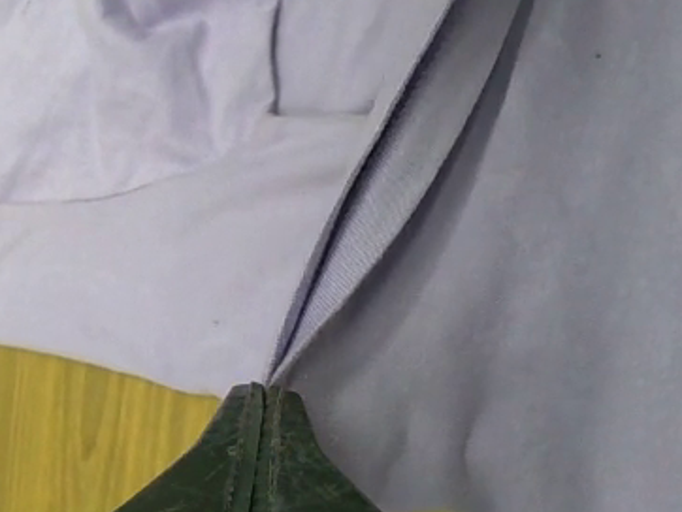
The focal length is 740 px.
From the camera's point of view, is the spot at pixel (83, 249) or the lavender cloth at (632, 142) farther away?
the spot at pixel (83, 249)
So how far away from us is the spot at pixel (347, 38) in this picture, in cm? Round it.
about 25 cm
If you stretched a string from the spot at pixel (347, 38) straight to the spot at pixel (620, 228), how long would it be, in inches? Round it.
about 4 in
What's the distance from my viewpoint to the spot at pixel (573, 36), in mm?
about 190 mm
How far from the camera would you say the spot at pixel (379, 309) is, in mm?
about 201 mm
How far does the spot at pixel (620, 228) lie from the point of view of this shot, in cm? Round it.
about 18 cm
